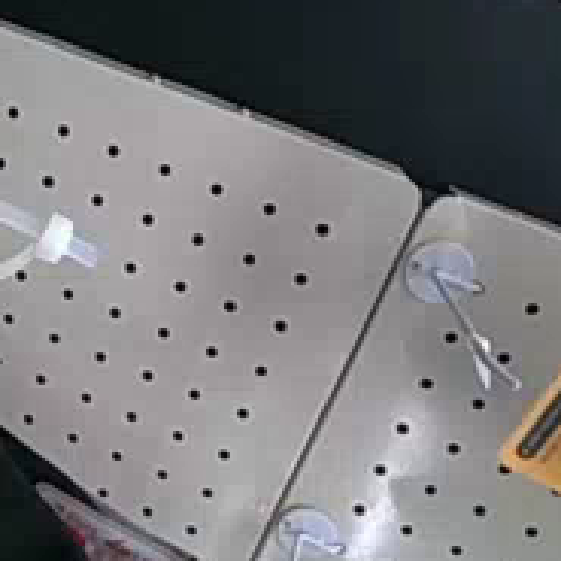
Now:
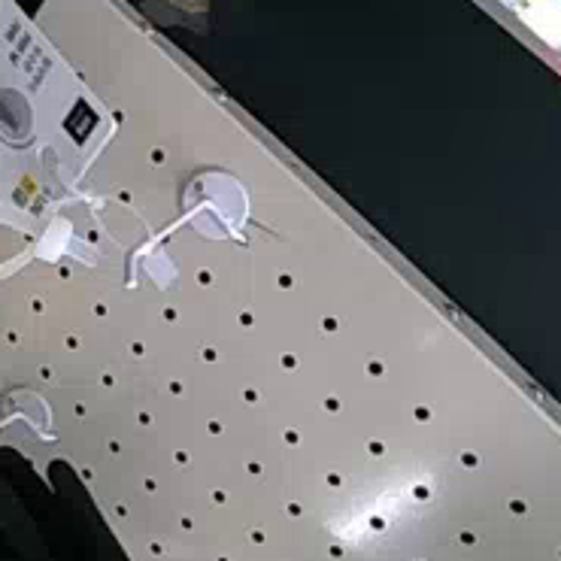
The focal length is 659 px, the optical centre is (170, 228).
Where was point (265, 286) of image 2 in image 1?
[1, 126]
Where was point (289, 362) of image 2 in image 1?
[49, 182]
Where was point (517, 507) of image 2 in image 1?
[268, 211]
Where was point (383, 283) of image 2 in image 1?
[85, 75]
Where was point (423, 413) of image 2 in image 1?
[165, 170]
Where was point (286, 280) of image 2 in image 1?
[14, 112]
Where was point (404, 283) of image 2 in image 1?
[100, 66]
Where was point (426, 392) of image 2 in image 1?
[159, 150]
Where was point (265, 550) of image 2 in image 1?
[111, 365]
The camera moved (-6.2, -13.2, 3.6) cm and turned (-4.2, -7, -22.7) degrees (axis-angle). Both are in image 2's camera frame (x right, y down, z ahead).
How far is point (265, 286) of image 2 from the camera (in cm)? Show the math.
Same point in image 1: (1, 126)
Lens distortion: small
Corrected for the turn = (1, 126) rotated by (4.2, 7, 22.7) degrees = (142, 38)
Disparity in y = 38 − 286 = -248 px
Pixels from centre = 38 − 228 = -190 px
Depth = (focal length × move down − pixels from centre × move ahead) ÷ disparity = (659 × (-13.2) − (-190) × 3.6) ÷ (-248) = (-8698.8 − (-684)) ÷ (-248) = -8014.8 ÷ (-248) = 32.3 cm
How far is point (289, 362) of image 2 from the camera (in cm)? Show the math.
Same point in image 1: (49, 182)
Lens distortion: small
Corrected for the turn = (49, 182) rotated by (4.2, 7, 22.7) degrees = (164, 108)
Disparity in y = 108 − 362 = -254 px
Pixels from centre = 108 − 228 = -120 px
Depth = (focal length × move down − pixels from centre × move ahead) ÷ disparity = (659 × (-13.2) − (-120) × 3.6) ÷ (-254) = (-8698.8 − (-432)) ÷ (-254) = -8266.8 ÷ (-254) = 32.5 cm
